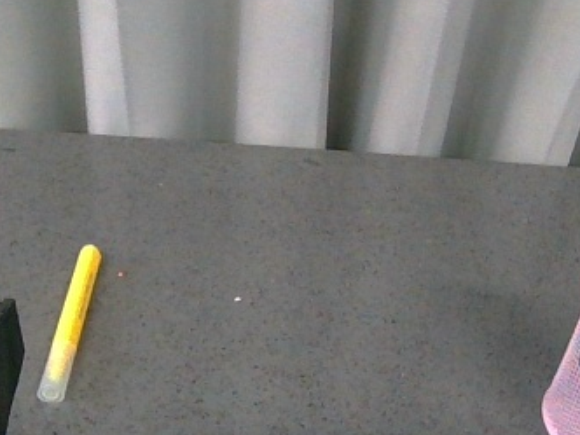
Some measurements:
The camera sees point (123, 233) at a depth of 536 millimeters.
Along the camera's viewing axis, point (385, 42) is 625 millimeters out.
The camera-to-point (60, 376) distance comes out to 405 millimeters.
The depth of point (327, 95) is 652 millimeters.
